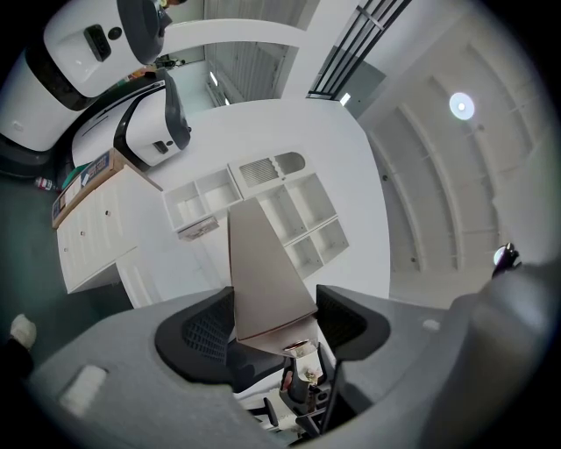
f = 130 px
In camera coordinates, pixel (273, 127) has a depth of 1379 mm.
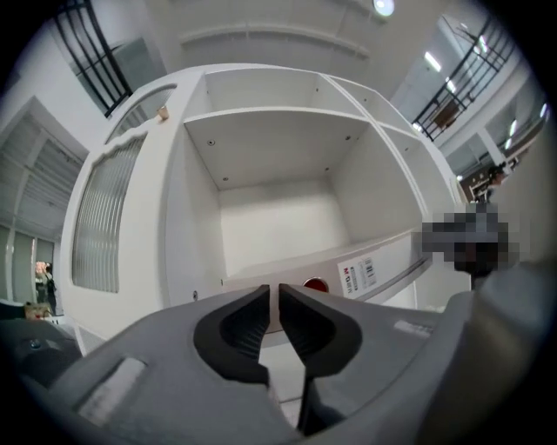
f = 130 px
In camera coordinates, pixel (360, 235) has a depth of 353 mm.
